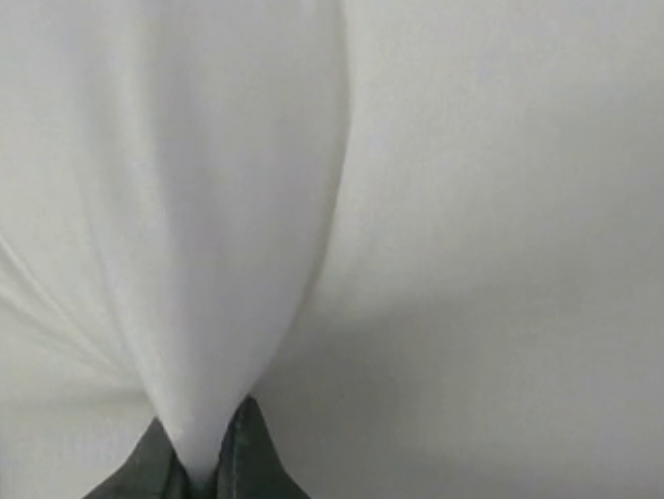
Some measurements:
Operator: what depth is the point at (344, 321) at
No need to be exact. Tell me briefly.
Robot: The depth of the point at (344, 321) is 7 inches.
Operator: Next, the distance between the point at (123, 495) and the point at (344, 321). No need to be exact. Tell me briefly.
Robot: A string stretched from the point at (123, 495) to the point at (344, 321) would measure 3 inches.
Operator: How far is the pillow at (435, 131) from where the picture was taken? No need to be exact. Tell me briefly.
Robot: The distance between the lens and the pillow at (435, 131) is 7 inches.
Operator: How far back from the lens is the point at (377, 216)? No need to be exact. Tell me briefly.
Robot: Seen from the camera, the point at (377, 216) lies at a depth of 7 inches.
